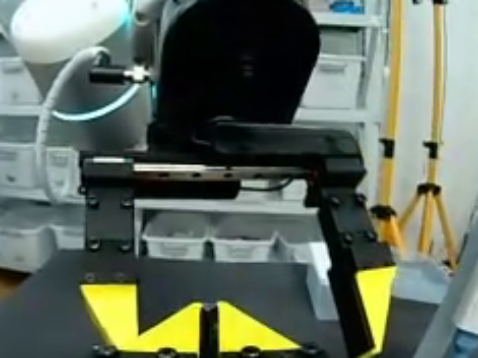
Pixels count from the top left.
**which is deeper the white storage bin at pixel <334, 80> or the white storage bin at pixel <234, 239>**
white storage bin at pixel <234, 239>

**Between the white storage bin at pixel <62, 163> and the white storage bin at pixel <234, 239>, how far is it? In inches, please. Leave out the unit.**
35.1

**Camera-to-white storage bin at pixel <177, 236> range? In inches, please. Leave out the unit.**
81.3

